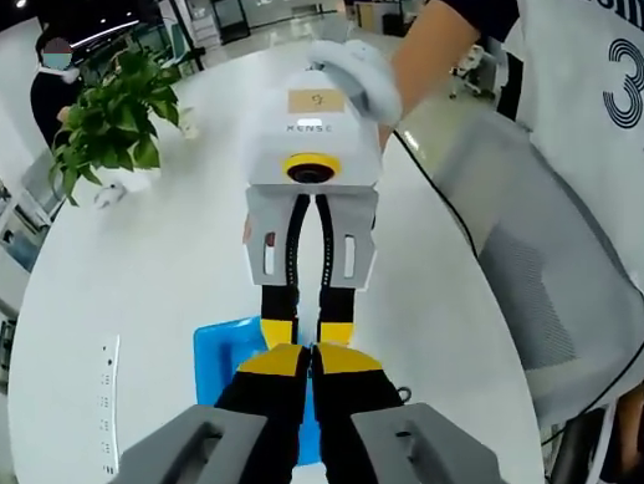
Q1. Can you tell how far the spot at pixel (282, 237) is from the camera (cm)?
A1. 16.7 cm

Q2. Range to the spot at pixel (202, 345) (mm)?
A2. 270 mm

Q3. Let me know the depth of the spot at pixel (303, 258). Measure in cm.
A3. 37.5 cm

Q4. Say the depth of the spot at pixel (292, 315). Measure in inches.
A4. 6.3 in

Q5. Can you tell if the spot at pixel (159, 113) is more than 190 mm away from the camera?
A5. yes

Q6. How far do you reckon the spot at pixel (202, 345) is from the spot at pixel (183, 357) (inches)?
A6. 2.8 in

